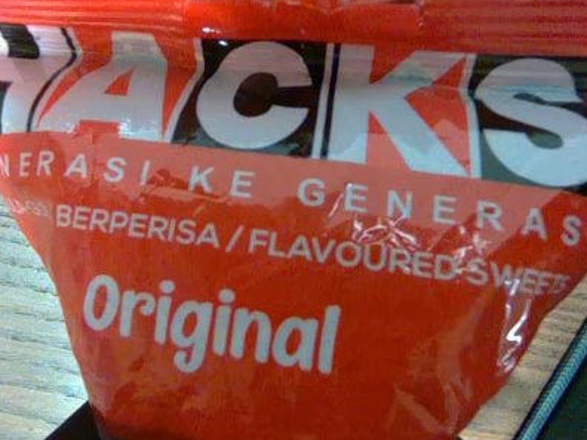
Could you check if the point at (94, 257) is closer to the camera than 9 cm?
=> Yes.
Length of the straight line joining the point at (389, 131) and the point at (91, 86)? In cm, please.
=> 4.4 cm.
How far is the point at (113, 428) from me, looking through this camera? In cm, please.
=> 6.2 cm.
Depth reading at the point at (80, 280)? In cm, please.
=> 6.2 cm.
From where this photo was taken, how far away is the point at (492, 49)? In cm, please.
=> 7.0 cm.
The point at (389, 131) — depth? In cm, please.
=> 6.7 cm.
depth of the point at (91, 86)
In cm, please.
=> 6.9 cm.
